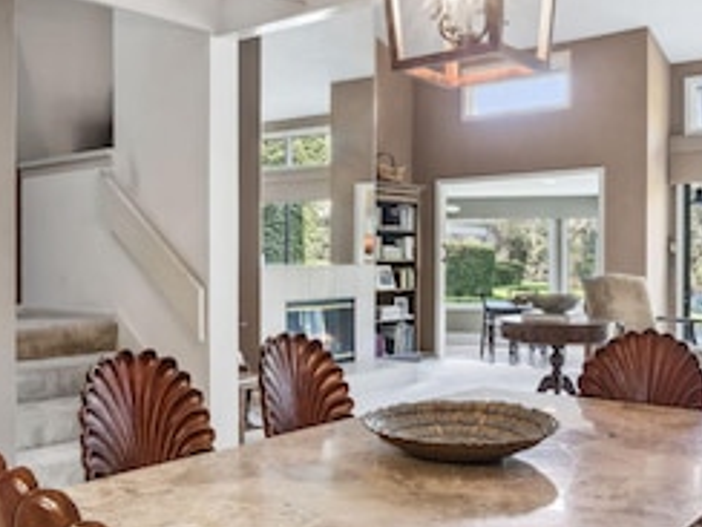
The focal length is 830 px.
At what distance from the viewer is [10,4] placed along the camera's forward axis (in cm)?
377

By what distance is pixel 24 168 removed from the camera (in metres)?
6.11

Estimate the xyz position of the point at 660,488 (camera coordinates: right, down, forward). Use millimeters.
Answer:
(624, 457, 1734)

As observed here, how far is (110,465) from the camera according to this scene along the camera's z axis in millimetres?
2184

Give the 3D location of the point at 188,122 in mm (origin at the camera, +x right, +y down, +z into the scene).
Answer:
(-956, -819, 4808)

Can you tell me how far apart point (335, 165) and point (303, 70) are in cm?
118

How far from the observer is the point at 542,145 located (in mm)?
9715

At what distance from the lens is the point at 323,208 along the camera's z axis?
10299 millimetres

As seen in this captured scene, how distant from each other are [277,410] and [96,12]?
4.75m

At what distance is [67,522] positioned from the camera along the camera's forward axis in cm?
92

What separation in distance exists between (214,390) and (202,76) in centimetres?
181

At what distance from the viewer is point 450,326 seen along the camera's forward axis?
45.6ft

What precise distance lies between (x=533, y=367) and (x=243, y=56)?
224 inches

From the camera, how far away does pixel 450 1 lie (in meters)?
1.80

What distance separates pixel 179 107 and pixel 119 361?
288 centimetres

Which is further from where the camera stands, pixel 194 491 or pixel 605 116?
pixel 605 116

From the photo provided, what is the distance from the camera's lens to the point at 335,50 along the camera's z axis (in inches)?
358

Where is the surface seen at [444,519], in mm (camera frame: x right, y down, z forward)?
(165, 462, 1512)

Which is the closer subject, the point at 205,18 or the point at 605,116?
the point at 205,18

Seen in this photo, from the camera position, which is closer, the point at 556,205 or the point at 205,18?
the point at 205,18

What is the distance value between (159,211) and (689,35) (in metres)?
6.19

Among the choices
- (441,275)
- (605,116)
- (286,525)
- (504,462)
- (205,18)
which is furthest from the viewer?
(441,275)

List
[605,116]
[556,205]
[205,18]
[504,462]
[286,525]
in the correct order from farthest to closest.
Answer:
1. [556,205]
2. [605,116]
3. [205,18]
4. [504,462]
5. [286,525]
